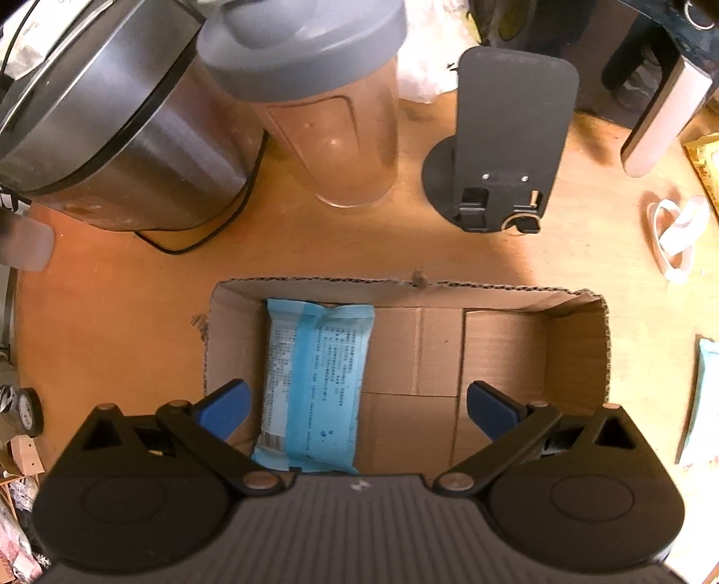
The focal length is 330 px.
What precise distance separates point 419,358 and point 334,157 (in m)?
0.14

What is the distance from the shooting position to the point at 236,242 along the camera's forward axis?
0.872 feet

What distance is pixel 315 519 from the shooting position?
0.05 metres

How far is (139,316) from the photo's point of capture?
27.4 cm

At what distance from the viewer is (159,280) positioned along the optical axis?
0.27 m

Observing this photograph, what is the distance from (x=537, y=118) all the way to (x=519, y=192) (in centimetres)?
5.3

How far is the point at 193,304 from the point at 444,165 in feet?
0.79

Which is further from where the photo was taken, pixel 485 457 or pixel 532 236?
pixel 532 236

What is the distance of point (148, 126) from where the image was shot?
127 millimetres

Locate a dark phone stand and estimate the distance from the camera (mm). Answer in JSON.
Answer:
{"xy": [507, 148], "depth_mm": 156}

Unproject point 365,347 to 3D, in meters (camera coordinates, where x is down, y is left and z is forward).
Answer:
(0.029, -0.005, 0.220)

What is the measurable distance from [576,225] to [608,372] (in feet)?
0.46

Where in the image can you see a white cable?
(674,233)

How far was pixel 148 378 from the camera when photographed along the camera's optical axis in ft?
0.87

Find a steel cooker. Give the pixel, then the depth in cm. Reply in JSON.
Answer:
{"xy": [112, 112], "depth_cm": 10.5}

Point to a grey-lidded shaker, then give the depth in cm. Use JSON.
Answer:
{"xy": [333, 112], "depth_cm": 12.6}

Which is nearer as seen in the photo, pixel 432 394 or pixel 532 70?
pixel 532 70

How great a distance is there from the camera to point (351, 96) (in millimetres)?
119

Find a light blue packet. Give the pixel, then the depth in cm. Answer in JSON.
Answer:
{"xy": [314, 381], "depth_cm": 21.3}

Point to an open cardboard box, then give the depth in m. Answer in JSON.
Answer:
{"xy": [503, 350], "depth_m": 0.221}

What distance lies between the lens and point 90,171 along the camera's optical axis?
0.12 m

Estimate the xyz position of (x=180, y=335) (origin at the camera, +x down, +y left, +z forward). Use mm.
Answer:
(28, 157, 264)

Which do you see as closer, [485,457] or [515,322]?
[485,457]
